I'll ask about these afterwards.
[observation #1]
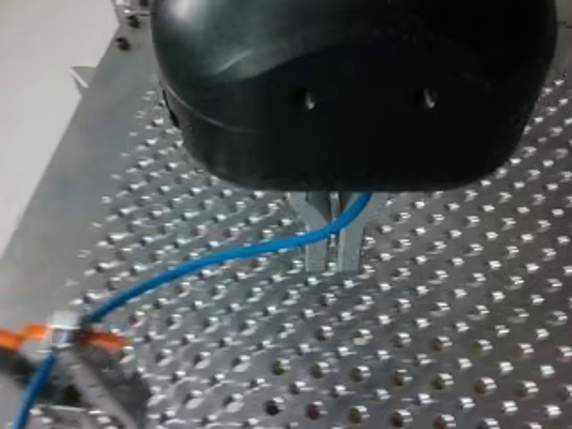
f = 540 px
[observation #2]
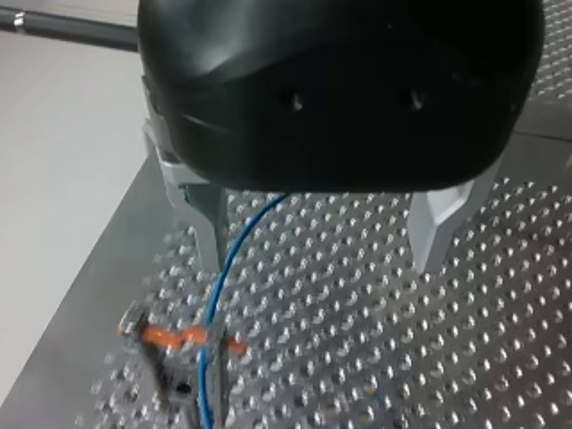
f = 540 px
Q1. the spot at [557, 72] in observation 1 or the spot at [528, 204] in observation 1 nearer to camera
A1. The spot at [528, 204] in observation 1.

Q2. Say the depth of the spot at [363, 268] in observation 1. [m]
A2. 0.313 metres.

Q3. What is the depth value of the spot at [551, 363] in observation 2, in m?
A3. 0.357 metres.

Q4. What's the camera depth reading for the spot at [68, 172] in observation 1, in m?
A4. 0.369 metres.

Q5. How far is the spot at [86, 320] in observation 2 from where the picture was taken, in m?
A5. 0.369 metres.

